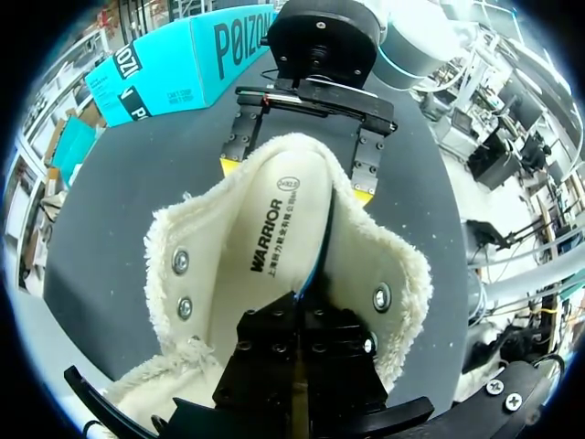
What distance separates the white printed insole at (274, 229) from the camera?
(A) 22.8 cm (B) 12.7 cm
B
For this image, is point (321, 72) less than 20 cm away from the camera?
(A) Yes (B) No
A
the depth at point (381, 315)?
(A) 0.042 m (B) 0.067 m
B
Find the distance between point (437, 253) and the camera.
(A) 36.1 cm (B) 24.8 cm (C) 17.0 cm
C
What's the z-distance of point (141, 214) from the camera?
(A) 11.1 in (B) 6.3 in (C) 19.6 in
B
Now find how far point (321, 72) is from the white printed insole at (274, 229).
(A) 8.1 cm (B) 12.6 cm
B
